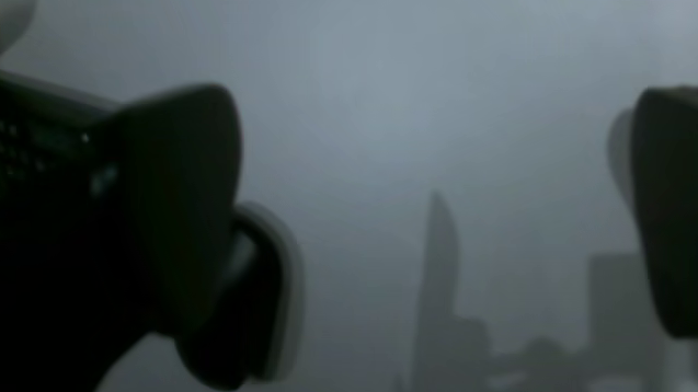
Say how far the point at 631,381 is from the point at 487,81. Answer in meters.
Roughly 0.122 m
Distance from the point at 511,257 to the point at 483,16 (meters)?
Roughly 0.094 m
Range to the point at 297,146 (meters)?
Roughly 0.307 m
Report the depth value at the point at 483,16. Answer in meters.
Roughly 0.213 m
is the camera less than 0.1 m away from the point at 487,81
No
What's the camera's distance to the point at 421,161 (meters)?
Roughly 0.252 m
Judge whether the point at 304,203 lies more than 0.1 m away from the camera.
Yes
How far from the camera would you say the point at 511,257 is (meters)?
Roughly 0.232 m
